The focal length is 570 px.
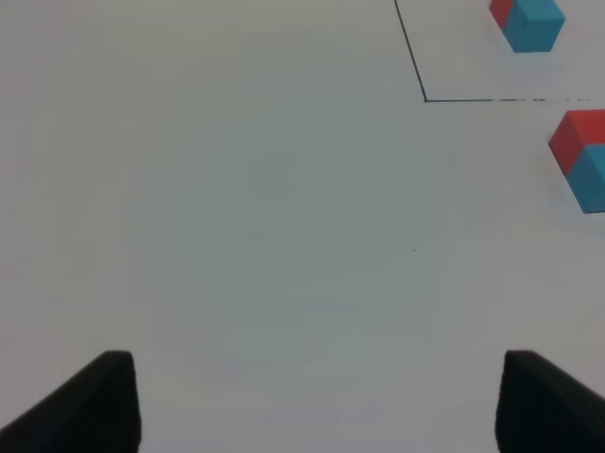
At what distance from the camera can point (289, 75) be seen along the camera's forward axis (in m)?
0.59

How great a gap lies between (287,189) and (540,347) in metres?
0.23

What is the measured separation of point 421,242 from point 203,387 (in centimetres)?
19.8

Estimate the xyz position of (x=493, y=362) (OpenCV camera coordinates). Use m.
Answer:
(0.127, 0.092, 0.382)

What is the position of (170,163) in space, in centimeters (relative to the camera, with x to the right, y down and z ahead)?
(-11.3, -5.2, 49.8)

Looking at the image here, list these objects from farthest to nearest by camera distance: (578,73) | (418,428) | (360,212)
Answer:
(578,73), (360,212), (418,428)

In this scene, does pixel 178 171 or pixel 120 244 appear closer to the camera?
pixel 120 244

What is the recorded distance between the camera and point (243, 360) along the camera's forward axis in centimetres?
37.5

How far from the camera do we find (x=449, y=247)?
0.45 meters

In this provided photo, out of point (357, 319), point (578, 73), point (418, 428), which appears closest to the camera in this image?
point (418, 428)

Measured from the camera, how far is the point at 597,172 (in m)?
0.46

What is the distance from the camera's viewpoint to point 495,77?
0.60m

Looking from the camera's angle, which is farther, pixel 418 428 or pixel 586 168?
pixel 586 168

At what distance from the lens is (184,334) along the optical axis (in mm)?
387

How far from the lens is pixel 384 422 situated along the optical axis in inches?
13.86

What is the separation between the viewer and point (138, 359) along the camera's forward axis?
373 millimetres

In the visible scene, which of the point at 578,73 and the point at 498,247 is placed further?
the point at 578,73

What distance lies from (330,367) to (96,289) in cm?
17.3

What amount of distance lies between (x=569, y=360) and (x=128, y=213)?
338 mm

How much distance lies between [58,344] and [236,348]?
0.12 m

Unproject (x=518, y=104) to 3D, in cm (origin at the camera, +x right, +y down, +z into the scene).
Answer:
(21.5, -11.8, 57.3)

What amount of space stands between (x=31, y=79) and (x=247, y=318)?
0.35 meters

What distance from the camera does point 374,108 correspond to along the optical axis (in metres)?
0.56
